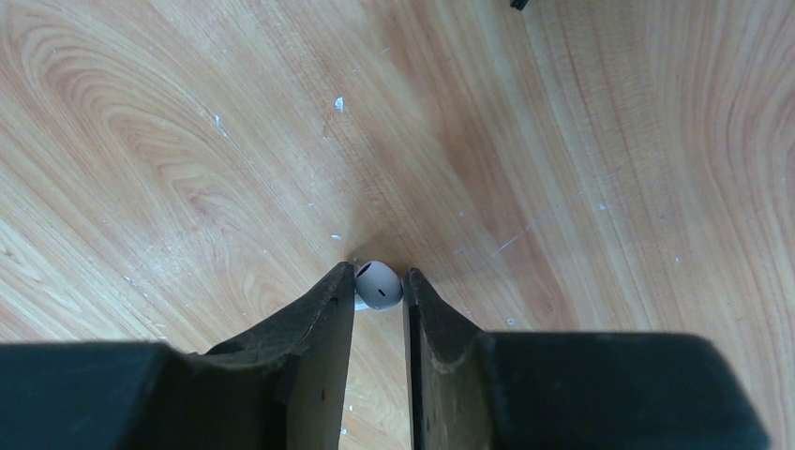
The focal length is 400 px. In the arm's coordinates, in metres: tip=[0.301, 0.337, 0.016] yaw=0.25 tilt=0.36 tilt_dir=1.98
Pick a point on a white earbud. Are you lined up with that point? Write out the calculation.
White earbud: pixel (379, 290)
Spot straight below the gripper: (377, 271)
Error right in the picture ≈ 0.002 m
Error up in the picture ≈ -0.006 m
Picture right, in the arm's axes = (cos(yaw), sin(yaw)) = (cos(0.25), sin(0.25)) = (0.969, 0.247)
Picture up, in the arm's axes = (-sin(yaw), cos(yaw)) = (-0.247, 0.969)
Move = error right × picture right + error up × picture up = 0.002 × (0.969, 0.247) + (-0.006) × (-0.247, 0.969) = (0.003, -0.005) m
Target = tip + move = (0.301, 0.337) + (0.003, -0.005) = (0.304, 0.332) m
Length of the move = √(0.003² + (-0.005)²) = 0.006 m
Lined up (within 0.02 m)? 0.006 < 0.02, so yes
